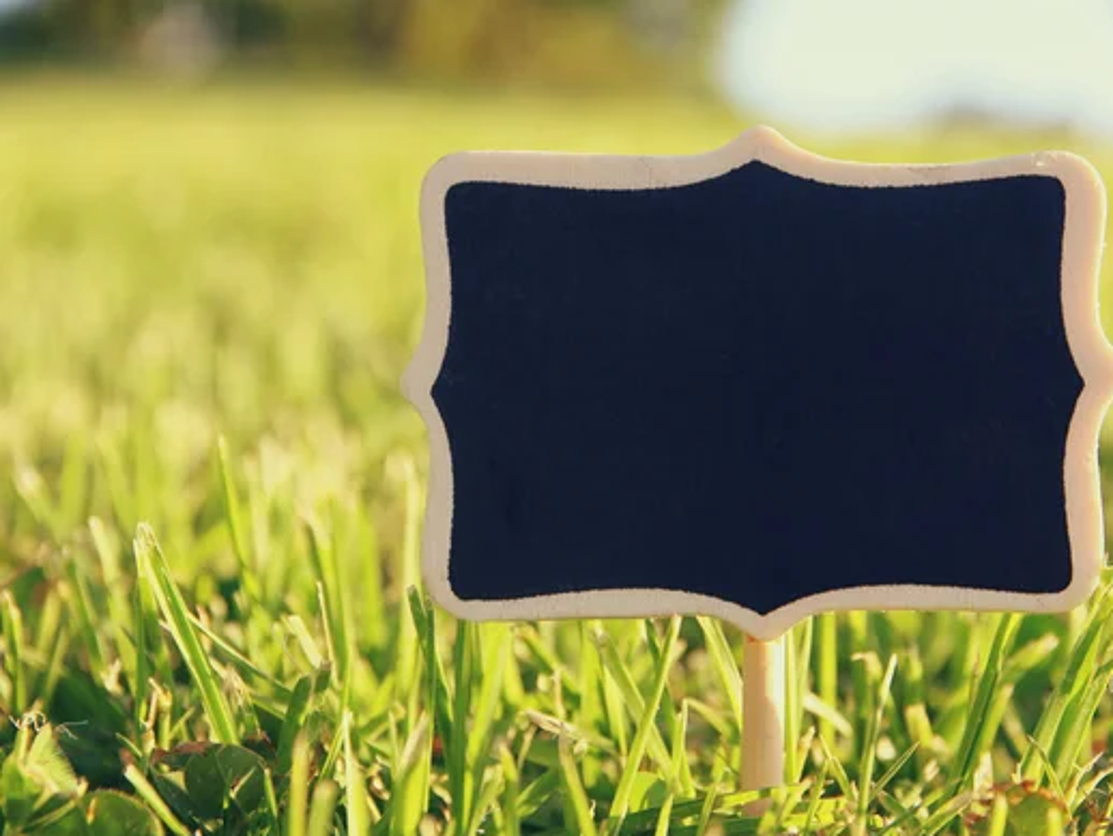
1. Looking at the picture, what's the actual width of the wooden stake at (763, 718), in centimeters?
0.5 cm.
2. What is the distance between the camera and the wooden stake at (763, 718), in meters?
0.296 m.
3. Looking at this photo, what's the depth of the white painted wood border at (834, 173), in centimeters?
29.3 cm.
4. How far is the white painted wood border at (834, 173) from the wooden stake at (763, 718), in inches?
3.0 in.
